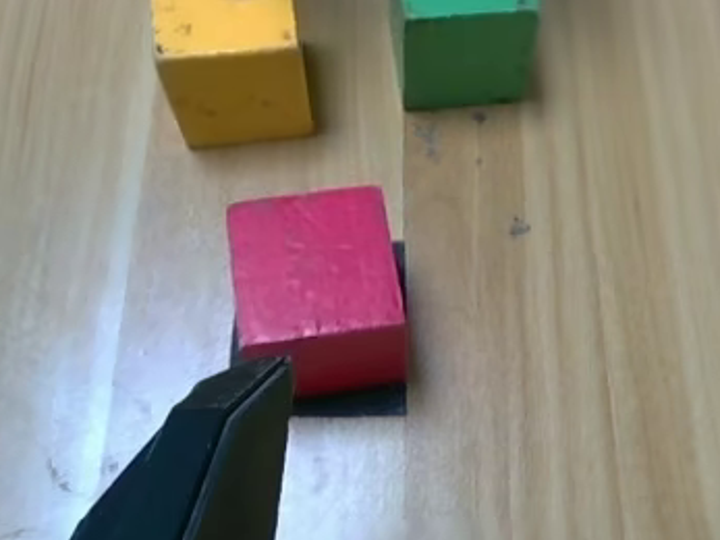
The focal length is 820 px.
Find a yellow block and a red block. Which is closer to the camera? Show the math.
Yellow block: pixel (223, 9), depth: about 22.9 cm
Red block: pixel (318, 300), depth: about 19.3 cm
Depths: 19.3 < 22.9
Closer to the camera: red block
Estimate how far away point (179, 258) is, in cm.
23.8
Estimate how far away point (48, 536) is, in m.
0.205
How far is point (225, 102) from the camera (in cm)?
23.9
